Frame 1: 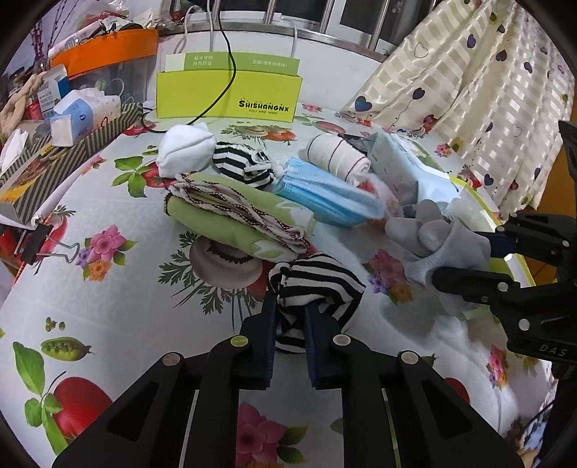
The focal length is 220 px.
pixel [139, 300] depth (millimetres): 120
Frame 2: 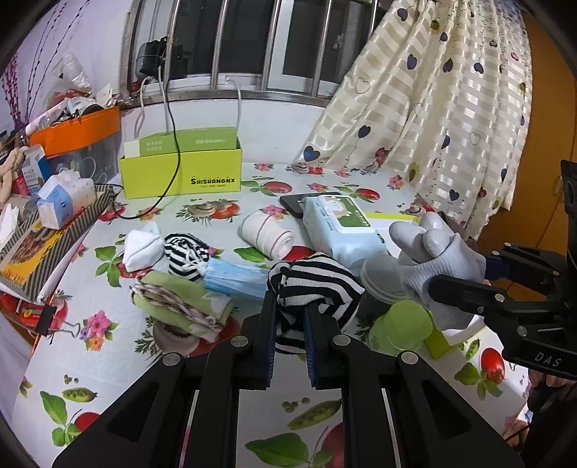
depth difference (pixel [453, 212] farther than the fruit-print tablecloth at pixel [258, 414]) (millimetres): 605
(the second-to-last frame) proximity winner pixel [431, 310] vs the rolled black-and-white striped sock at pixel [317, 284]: rolled black-and-white striped sock at pixel [317, 284]
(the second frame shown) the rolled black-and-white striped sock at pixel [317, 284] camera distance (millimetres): 115
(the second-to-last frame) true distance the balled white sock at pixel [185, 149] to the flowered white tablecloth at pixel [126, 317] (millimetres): 150
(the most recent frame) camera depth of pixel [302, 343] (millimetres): 113
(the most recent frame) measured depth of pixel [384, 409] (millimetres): 44
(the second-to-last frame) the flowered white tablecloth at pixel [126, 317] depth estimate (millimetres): 110
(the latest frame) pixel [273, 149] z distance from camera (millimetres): 604
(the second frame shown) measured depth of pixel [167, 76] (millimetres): 418
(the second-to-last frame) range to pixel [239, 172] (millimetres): 182
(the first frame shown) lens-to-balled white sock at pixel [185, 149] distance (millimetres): 177
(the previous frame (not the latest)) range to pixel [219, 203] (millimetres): 142
